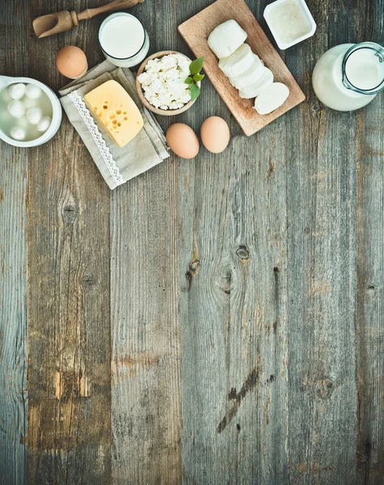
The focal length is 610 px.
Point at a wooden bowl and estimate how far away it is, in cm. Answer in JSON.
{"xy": [145, 100], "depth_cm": 95.0}
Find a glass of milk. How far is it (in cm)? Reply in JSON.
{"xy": [124, 40], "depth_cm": 94.1}
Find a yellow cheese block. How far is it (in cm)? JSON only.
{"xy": [115, 111], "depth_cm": 93.7}
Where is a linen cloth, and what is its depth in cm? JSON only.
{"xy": [98, 135], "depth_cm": 96.5}
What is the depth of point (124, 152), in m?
0.972
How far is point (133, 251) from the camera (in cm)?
100.0
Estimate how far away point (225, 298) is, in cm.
100.0
